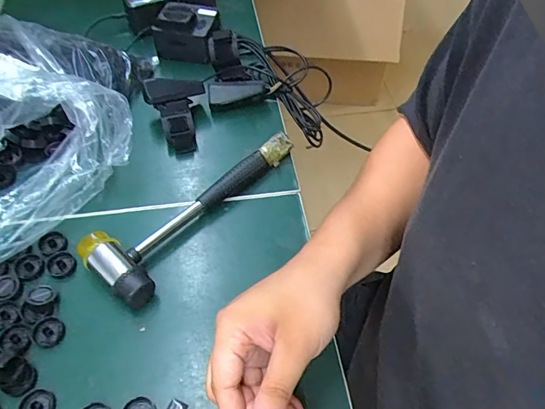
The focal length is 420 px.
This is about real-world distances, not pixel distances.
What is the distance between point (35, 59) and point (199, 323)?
0.355 meters

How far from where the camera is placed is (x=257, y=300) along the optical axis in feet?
0.923

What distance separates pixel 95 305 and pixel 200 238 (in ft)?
0.376

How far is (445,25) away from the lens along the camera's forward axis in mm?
1432

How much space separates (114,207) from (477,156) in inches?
13.76

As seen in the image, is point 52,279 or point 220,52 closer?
point 52,279

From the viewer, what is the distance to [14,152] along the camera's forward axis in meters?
0.471

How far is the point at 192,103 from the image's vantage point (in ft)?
1.696

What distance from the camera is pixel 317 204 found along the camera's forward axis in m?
1.356

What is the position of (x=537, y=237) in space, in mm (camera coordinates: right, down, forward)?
(128, 16, 202)

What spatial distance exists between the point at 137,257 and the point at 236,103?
0.236 meters

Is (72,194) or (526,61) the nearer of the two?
(526,61)

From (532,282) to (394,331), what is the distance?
127mm

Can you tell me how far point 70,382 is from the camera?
1.131 feet

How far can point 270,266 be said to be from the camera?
16.34 inches

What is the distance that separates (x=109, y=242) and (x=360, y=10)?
1.176 meters

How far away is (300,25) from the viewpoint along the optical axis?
1396 mm

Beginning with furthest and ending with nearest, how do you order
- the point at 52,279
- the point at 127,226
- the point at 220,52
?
the point at 220,52, the point at 127,226, the point at 52,279

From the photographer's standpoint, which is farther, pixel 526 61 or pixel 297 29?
pixel 297 29

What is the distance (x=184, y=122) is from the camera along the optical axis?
488 millimetres

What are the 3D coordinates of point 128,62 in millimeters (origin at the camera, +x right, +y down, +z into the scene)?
(-186, -183, 540)

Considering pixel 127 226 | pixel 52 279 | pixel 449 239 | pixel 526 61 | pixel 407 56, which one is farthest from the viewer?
pixel 407 56

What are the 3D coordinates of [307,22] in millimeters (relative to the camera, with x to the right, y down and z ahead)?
(116, -608, 1398)
